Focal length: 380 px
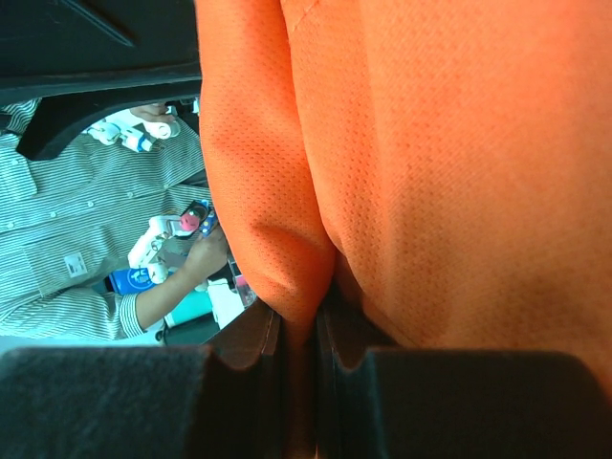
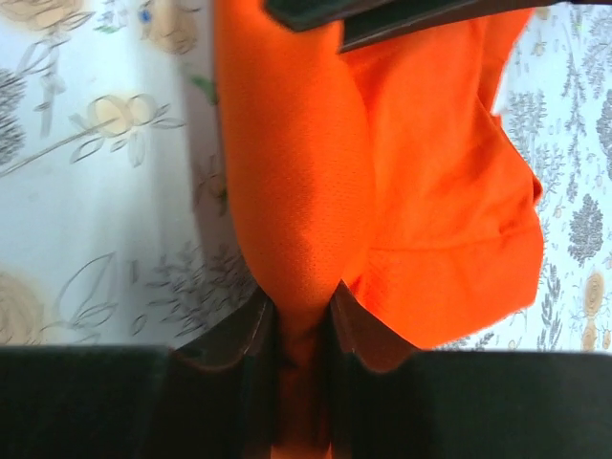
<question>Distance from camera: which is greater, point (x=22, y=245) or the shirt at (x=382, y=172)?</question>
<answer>Of the pair point (x=22, y=245) and the shirt at (x=382, y=172), the one farther out is the shirt at (x=382, y=172).</answer>
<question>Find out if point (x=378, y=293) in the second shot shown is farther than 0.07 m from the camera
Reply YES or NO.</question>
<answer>YES.</answer>
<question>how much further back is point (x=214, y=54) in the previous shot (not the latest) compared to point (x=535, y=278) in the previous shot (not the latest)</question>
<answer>Point (x=214, y=54) in the previous shot (not the latest) is farther from the camera than point (x=535, y=278) in the previous shot (not the latest) by 0.026 m.</answer>
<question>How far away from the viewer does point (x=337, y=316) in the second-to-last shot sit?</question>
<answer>Measured from the camera, point (x=337, y=316) in the second-to-last shot is 0.098 m away.</answer>
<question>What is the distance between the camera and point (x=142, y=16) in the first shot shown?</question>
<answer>Point (x=142, y=16) in the first shot shown is at a depth of 0.109 m.</answer>
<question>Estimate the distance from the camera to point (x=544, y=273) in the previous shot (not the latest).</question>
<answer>As far as I can tell, point (x=544, y=273) in the previous shot (not the latest) is 0.068 m from the camera.</answer>
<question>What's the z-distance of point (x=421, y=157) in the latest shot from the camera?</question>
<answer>The depth at point (x=421, y=157) in the latest shot is 0.184 m.</answer>
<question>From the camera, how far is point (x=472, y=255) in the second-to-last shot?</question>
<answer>The range from the camera to point (x=472, y=255) in the second-to-last shot is 0.077 m.</answer>
